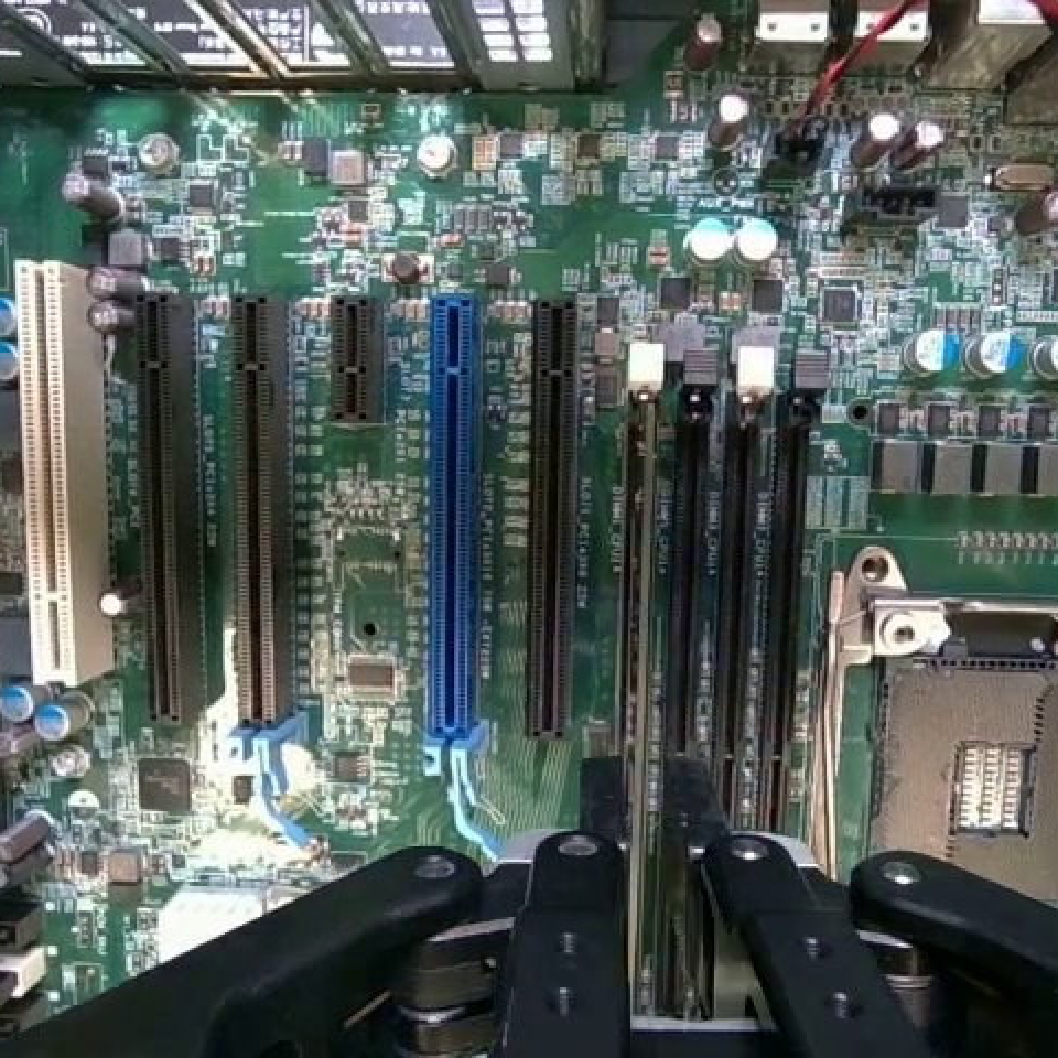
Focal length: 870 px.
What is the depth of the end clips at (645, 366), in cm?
16.0
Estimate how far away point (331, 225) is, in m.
0.178
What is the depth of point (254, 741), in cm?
17.6
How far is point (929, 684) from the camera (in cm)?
18.2
